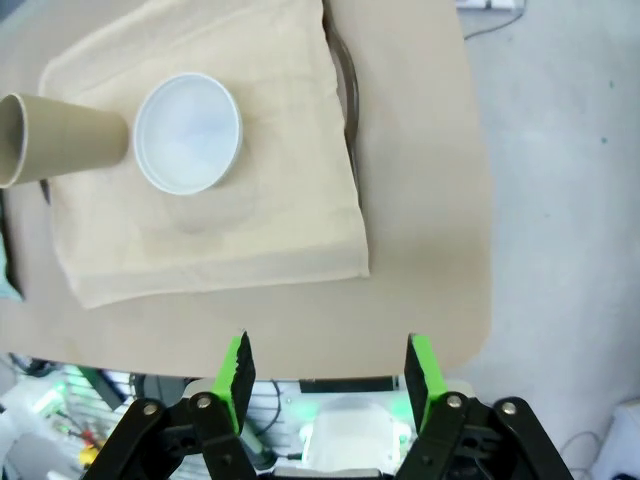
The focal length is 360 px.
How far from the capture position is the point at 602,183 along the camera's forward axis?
3.093 feet

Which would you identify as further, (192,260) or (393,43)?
(192,260)

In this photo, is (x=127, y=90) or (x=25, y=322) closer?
(x=127, y=90)

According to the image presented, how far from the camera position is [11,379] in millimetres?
733

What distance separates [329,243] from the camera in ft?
1.185

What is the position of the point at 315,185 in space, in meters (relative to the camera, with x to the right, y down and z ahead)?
(0.004, -0.064, 0.351)

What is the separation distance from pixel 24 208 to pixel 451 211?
26.45 inches

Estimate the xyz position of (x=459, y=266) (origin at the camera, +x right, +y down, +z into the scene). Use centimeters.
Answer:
(14.4, 1.5, 33.7)

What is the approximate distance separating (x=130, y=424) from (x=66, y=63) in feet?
1.827

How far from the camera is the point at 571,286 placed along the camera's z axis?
1.051 metres

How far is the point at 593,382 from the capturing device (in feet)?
3.579

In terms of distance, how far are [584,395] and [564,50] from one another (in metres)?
1.317

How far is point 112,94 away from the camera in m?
0.397

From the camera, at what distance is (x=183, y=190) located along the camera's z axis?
0.350m

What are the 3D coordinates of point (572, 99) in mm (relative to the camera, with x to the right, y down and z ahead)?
(861, -501, 907)

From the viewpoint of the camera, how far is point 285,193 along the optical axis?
0.361 m

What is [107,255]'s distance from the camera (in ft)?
1.413

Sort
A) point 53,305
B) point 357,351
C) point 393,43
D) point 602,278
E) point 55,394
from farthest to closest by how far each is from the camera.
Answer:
point 602,278 > point 55,394 > point 53,305 > point 357,351 > point 393,43

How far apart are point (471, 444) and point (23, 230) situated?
0.721 metres

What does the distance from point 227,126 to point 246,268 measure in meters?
0.152

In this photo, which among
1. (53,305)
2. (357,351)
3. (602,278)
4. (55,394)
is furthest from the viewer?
(602,278)

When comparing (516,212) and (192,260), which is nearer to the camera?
(192,260)

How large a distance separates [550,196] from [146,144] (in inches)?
45.98
